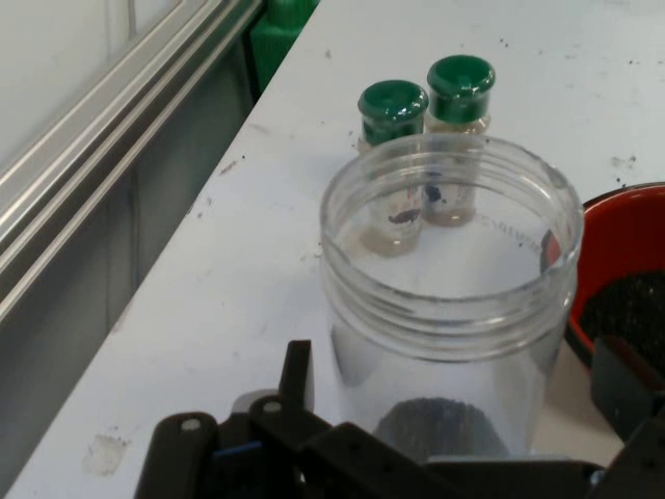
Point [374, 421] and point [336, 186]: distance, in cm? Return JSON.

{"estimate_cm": 6}

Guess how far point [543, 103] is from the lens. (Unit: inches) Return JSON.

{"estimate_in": 20}

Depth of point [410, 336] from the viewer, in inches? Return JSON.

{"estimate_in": 5}

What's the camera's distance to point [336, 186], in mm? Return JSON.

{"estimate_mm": 160}

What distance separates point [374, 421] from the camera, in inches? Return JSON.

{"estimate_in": 7}

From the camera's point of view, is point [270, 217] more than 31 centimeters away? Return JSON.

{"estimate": true}

